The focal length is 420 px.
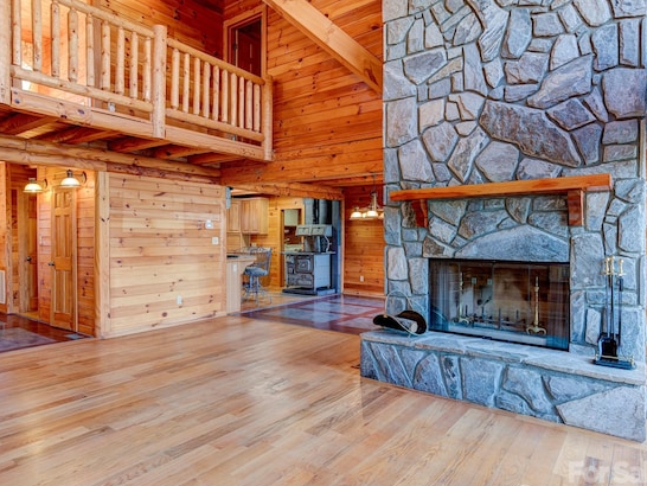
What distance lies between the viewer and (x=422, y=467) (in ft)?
7.60

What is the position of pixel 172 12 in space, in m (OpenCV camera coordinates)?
(-2.15, -3.27, 5.99)

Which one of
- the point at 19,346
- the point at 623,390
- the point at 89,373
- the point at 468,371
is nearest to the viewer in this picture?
the point at 623,390

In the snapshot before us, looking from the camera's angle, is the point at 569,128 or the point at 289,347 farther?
the point at 289,347

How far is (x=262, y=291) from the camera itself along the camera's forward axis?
9541mm

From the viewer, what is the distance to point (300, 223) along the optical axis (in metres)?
10.1

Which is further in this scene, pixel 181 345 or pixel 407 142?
pixel 181 345

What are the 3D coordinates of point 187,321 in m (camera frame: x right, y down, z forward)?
(-1.98, 1.15, 6.12)

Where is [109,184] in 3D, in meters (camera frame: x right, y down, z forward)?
(-2.69, -0.74, 5.28)

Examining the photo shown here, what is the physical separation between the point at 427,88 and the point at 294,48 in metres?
2.53

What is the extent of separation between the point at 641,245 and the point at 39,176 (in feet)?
23.6

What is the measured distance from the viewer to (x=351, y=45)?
14.7ft

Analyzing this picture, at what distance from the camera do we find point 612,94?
2.95m

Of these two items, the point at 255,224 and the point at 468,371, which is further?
the point at 255,224

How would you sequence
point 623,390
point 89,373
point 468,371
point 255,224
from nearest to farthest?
1. point 623,390
2. point 468,371
3. point 89,373
4. point 255,224

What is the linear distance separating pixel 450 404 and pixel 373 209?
4.97 m

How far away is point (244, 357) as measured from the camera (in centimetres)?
437

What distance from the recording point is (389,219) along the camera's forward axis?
12.9 ft

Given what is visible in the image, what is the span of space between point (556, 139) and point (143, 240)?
4832 mm

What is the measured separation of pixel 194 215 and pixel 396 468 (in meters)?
4.88

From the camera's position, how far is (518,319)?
351cm

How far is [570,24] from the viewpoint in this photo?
3110 mm

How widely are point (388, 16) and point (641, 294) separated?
3065 millimetres
